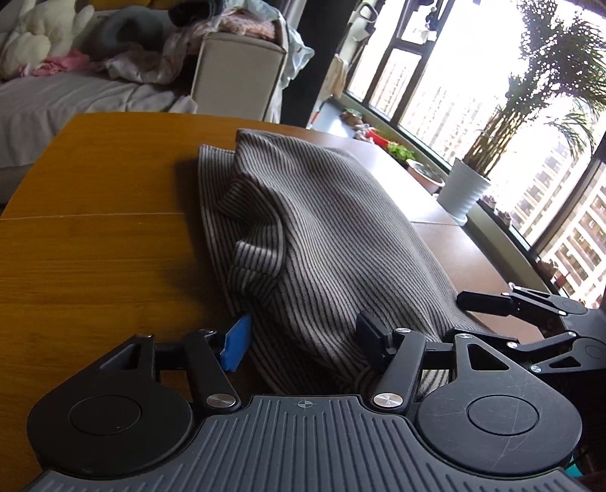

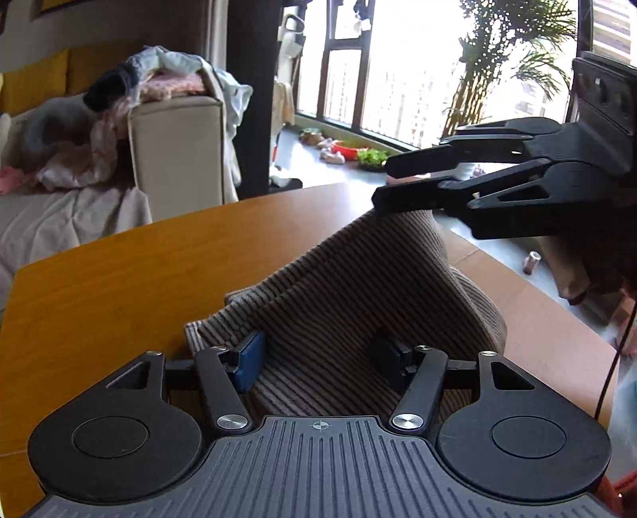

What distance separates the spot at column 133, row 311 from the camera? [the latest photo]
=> 22.7 cm.
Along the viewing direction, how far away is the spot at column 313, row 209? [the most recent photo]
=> 41.9 cm.
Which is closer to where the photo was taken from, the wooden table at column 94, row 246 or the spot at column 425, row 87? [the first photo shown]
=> The wooden table at column 94, row 246.
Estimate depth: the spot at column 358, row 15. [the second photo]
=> 206.9 cm.
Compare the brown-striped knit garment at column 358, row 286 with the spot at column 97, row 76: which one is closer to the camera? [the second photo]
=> The brown-striped knit garment at column 358, row 286.
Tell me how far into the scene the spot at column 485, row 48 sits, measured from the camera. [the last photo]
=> 122.8 cm.
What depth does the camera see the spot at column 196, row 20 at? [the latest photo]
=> 73.8 cm.
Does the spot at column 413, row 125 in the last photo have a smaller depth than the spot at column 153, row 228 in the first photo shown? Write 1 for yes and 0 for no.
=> 0
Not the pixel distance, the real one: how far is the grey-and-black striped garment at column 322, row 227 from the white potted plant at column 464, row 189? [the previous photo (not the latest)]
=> 176.8 cm.
